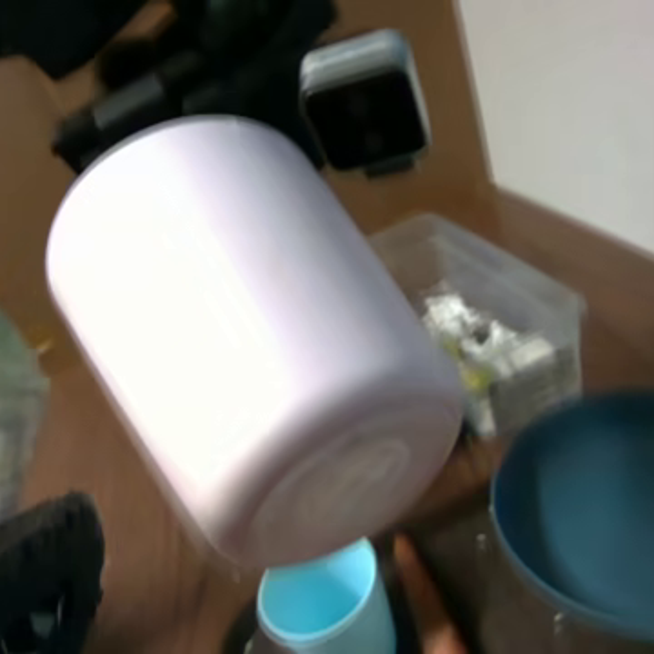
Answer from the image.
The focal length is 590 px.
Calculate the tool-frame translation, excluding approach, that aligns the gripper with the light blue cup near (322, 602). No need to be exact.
4 cm to the left; 26 cm down
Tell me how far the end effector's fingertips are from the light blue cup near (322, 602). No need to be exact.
approximately 33 cm
